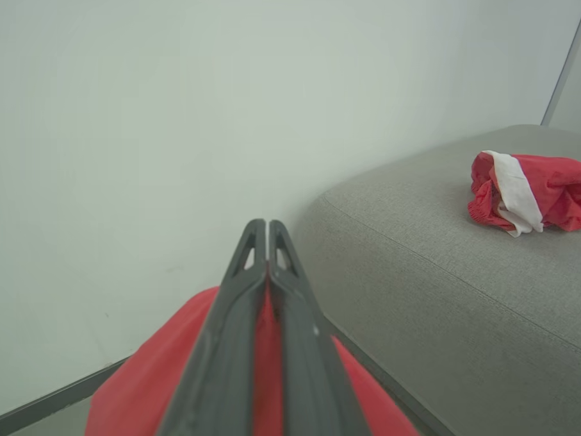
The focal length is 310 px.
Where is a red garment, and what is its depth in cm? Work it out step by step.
Pixel: (536, 191)
Edge pixels: (539, 232), (546, 157)
Apparent size = sqrt((546 - 539)^2 + (232 - 157)^2) = 75 px
Real size: about 10.5 cm
Depth = focal length * real size / apparent size = 310 * 10.5 / 75 = 43.4 cm
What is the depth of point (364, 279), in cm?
51.6
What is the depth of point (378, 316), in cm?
50.6
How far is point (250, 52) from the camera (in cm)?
47.7
